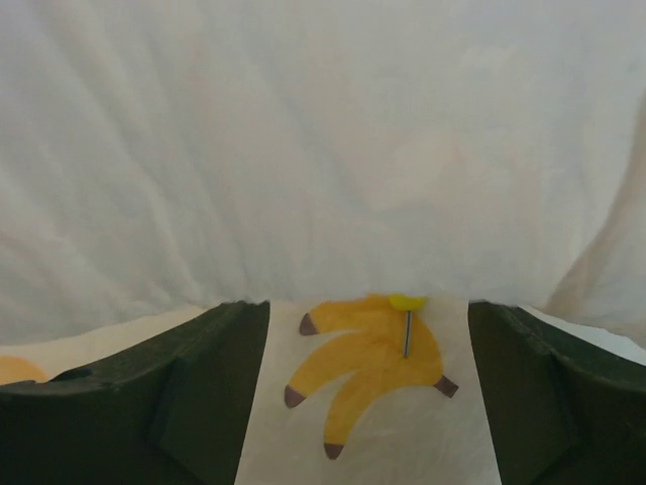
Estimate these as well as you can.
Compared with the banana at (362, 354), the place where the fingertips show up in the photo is higher.
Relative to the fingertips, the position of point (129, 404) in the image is lower.
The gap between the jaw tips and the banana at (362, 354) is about 29 mm.
